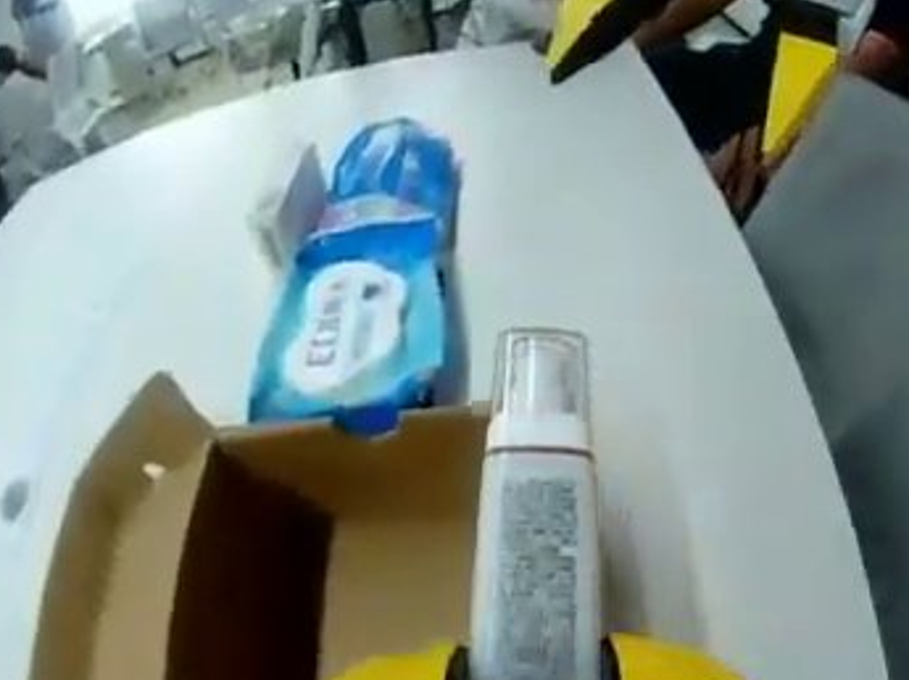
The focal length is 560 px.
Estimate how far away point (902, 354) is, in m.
0.279
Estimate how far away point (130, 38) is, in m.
2.789
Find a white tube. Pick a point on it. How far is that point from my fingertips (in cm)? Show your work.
Where the fingertips would meet: pixel (523, 610), depth ≈ 12.4 cm
White tube: pixel (533, 662), depth ≈ 10.3 cm
Forward = object depth - fingertip depth = 10.3 - 12.4 = -2.1 cm
Right of the fingertips ≈ 0.2 cm
Down from the fingertips ≈ 0.3 cm
Straight-line distance = sqrt(forward^2 + right^2 + down^2) = sqrt((-2.1)^2 + 0.2^2 + 0.3^2) = 2.1 cm
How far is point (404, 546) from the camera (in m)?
0.272
